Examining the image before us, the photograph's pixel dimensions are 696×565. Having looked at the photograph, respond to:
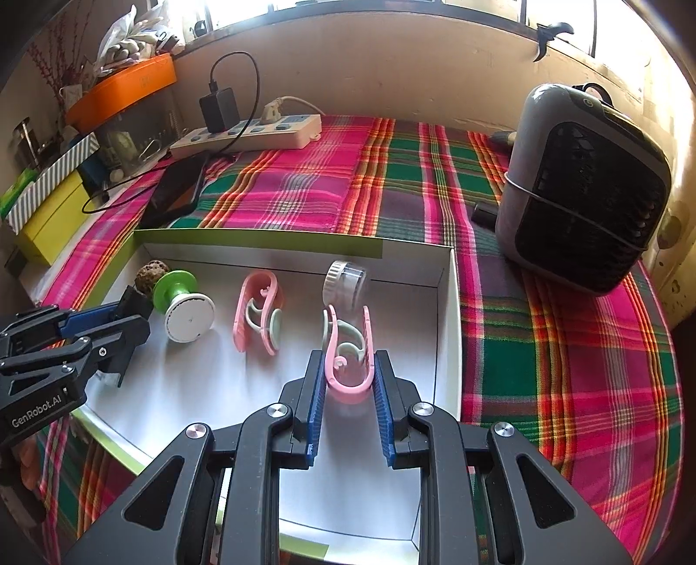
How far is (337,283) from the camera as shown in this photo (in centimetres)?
13.3

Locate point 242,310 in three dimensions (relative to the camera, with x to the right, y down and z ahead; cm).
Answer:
(-5.6, 1.0, 13.8)

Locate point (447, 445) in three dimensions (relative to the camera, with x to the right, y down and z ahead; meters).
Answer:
(0.027, 0.041, 0.059)

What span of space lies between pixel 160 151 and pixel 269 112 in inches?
11.70

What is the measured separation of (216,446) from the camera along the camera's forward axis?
62mm

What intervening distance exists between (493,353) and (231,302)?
0.528ft

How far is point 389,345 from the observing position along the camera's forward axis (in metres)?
0.138

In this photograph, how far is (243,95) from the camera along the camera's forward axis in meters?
0.380

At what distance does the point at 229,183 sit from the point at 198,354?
0.197 meters

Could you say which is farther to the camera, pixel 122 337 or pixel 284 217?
pixel 284 217

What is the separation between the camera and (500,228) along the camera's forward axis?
159 millimetres

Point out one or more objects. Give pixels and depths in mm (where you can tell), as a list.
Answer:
- grey fan [583, 187]
- pink clip [348, 352]: 118 mm
- small clear jar [344, 285]

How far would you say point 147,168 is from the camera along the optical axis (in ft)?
1.170

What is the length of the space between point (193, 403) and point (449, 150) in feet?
1.180

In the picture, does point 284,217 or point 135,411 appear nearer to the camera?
point 135,411

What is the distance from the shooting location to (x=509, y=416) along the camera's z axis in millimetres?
109

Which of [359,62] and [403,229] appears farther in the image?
[359,62]

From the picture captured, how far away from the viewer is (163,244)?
6.86 inches
